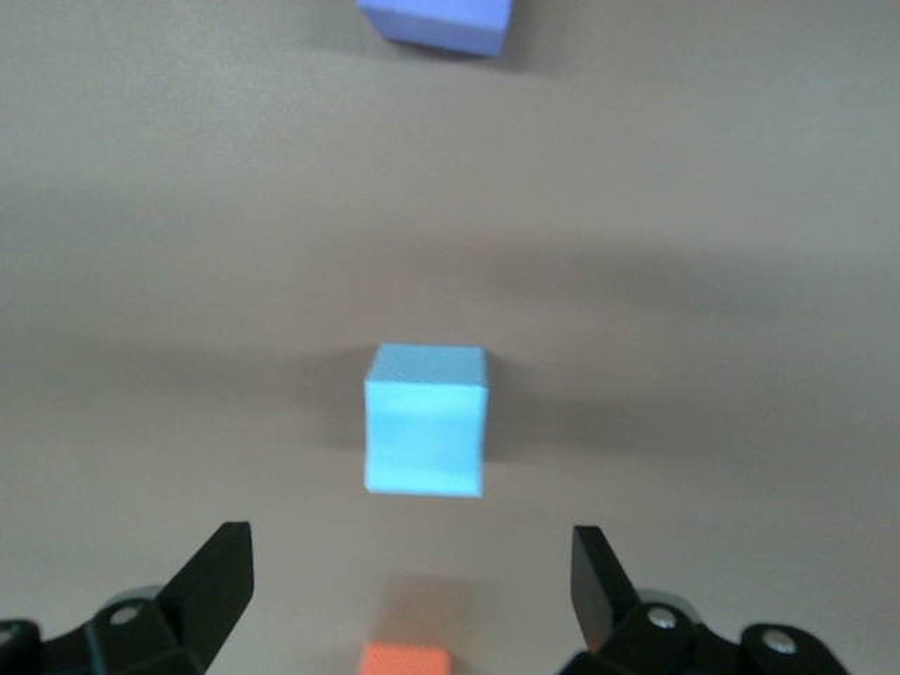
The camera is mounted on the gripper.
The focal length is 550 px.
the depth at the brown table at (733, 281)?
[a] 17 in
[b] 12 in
[b]
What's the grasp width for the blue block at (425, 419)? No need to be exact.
2 in
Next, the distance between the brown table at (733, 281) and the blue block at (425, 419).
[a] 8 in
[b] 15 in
[a]
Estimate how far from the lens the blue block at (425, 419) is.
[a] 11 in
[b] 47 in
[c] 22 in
[a]
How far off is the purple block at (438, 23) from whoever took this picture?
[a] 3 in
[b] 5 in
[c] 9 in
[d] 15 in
[c]
